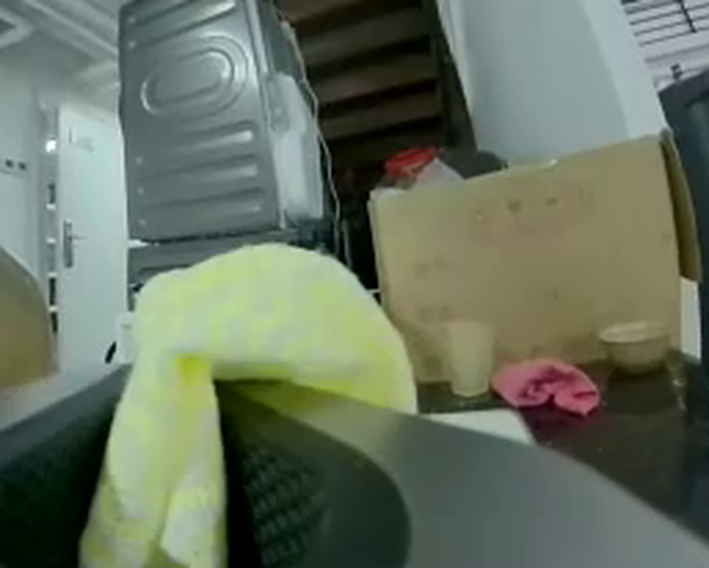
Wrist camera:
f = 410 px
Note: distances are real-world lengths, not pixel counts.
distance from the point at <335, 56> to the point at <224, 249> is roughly 1.4 meters
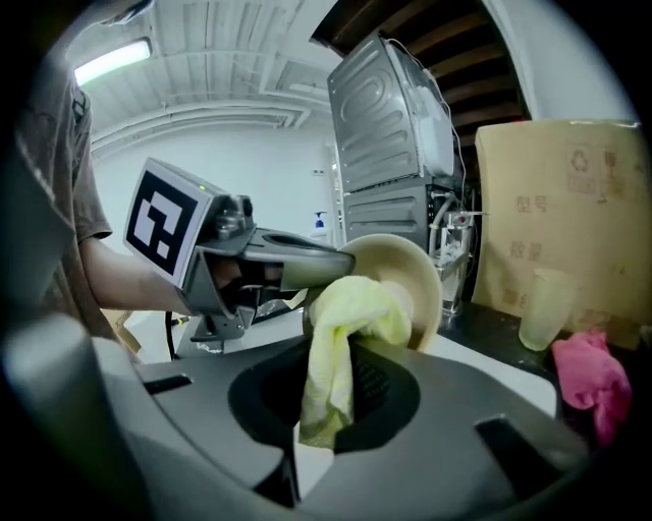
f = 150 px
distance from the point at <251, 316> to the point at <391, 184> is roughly 0.7 meters
